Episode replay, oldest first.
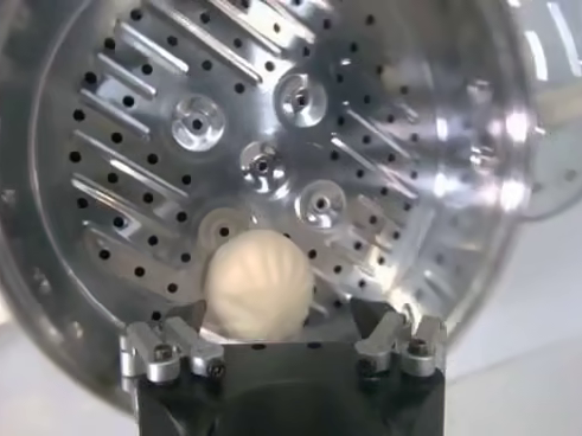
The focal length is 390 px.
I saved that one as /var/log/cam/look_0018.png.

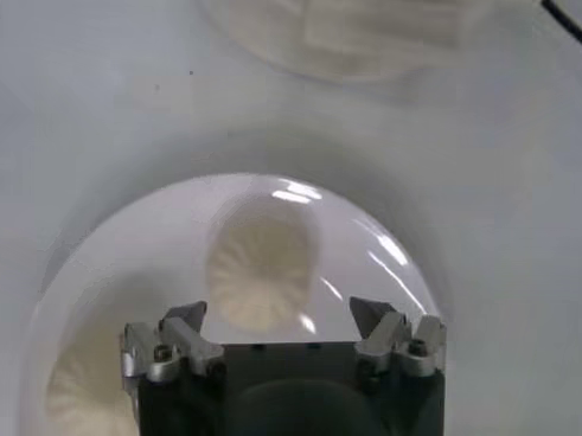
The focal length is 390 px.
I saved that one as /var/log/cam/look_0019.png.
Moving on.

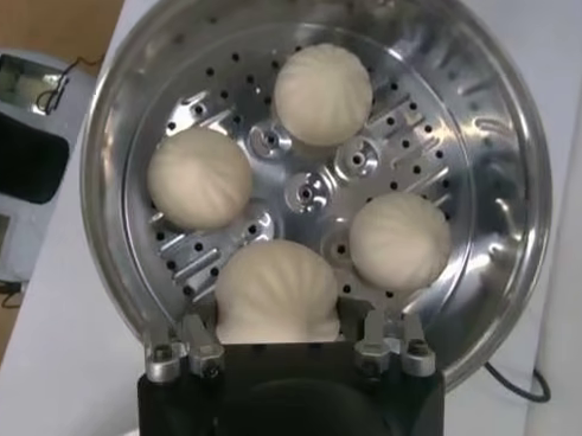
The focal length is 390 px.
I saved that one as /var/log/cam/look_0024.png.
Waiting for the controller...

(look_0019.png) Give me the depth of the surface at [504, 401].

13.5 inches.

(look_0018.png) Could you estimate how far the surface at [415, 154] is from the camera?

12.0 inches.

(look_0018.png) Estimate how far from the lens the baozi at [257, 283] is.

9.3 inches.

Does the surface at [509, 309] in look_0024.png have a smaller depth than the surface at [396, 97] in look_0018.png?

Yes.

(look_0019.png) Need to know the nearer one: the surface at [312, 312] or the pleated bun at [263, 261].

The pleated bun at [263, 261].

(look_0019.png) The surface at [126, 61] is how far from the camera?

12.1 inches.

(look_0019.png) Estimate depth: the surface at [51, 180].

11.4 inches.

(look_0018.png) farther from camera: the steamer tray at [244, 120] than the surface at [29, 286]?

Yes.

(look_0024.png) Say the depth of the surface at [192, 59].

12.2 inches.

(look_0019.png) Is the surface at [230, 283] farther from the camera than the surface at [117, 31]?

No.

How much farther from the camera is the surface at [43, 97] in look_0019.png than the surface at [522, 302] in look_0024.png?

1.7 inches.

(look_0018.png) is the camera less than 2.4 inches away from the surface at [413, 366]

No.

